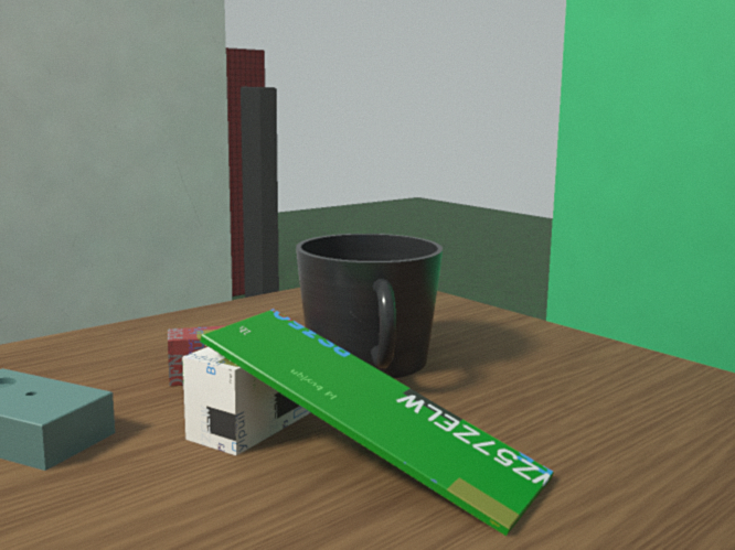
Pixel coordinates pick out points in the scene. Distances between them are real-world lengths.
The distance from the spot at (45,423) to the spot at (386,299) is 19.2 cm.
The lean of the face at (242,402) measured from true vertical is 0 deg.
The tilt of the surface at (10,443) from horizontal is 90 deg.
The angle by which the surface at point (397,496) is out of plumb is 90 deg.
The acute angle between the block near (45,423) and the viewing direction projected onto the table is 65 deg.
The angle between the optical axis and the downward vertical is 76 deg.
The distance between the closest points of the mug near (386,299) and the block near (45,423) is 13.8 cm.
